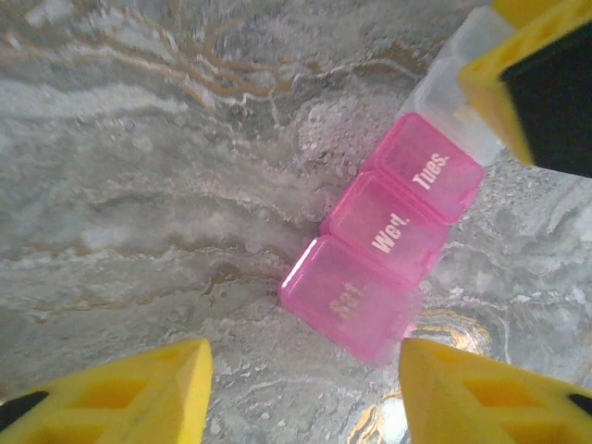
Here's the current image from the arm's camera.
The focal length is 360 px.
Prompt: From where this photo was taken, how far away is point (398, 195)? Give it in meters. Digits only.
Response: 0.129

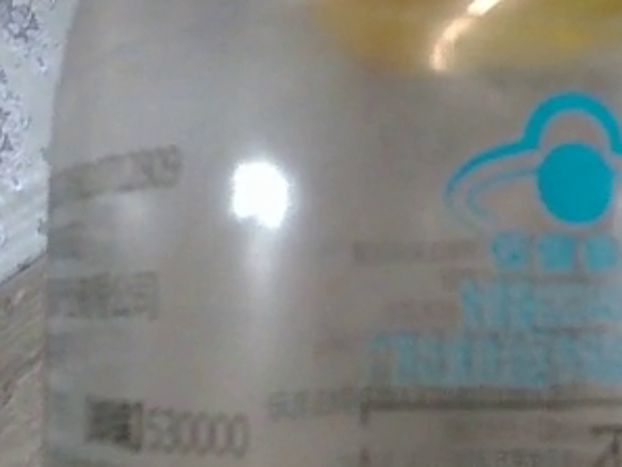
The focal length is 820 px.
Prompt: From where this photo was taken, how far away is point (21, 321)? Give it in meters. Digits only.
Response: 0.559

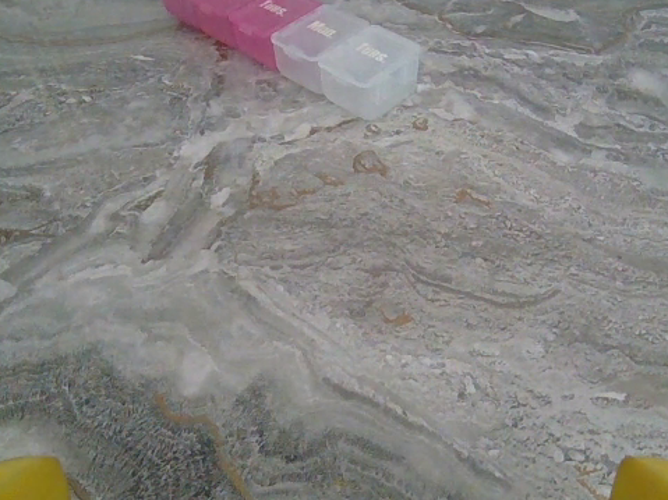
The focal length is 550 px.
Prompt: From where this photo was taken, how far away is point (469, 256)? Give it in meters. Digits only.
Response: 0.193

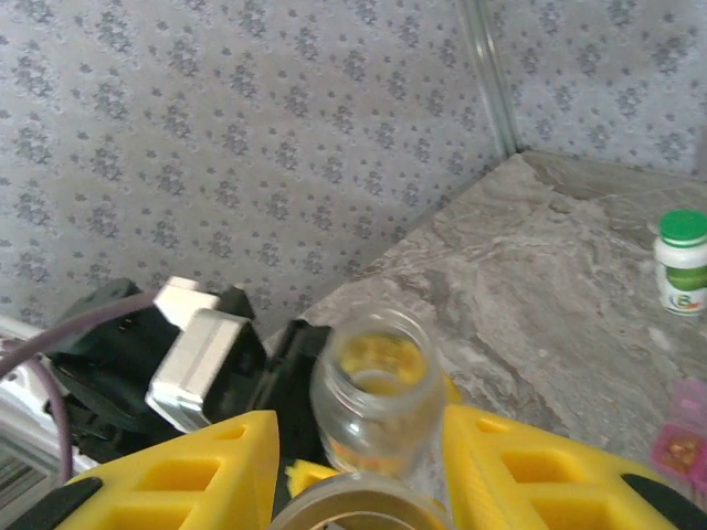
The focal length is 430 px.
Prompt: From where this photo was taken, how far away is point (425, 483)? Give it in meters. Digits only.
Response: 0.435

